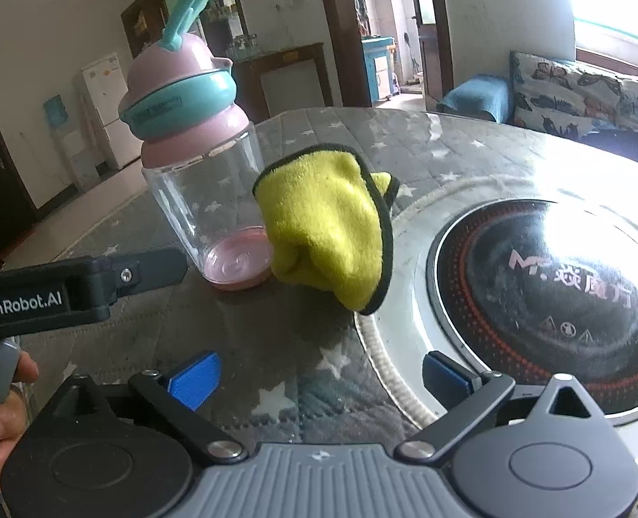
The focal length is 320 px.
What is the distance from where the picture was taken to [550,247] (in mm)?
213

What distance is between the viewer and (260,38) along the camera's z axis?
2223 millimetres

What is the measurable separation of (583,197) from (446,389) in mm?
297

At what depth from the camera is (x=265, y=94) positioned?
2.130m

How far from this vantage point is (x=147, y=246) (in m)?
0.317

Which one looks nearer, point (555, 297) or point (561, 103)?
point (555, 297)

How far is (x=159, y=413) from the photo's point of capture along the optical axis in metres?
0.066

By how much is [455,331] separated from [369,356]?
53 mm

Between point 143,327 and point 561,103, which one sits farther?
point 561,103

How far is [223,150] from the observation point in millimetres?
174

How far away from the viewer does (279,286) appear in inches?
9.04

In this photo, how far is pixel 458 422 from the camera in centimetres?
6.4

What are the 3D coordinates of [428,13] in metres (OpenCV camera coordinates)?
(0.858, -1.965, 1.982)

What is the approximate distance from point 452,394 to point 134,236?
1.195 feet

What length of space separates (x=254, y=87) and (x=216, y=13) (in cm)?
118.7

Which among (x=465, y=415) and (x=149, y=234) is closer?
(x=465, y=415)

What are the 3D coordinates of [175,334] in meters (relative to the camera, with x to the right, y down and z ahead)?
(-0.100, 0.052, 0.210)

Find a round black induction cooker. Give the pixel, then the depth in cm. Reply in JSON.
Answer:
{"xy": [554, 291], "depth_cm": 18.1}
